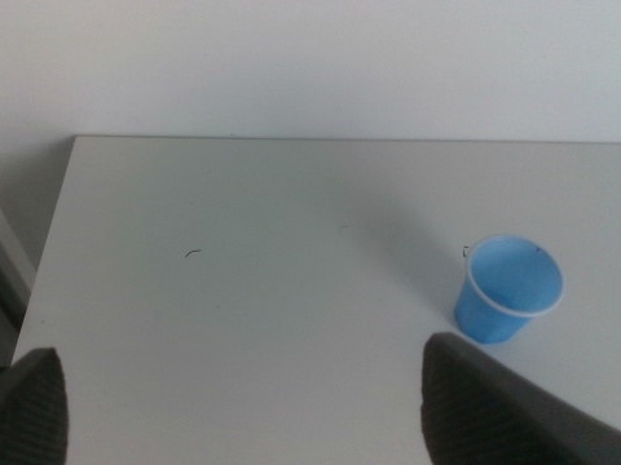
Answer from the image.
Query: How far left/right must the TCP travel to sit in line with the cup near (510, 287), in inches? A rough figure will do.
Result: 9 inches right
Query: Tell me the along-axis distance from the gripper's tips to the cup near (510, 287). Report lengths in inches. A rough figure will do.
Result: 13 inches
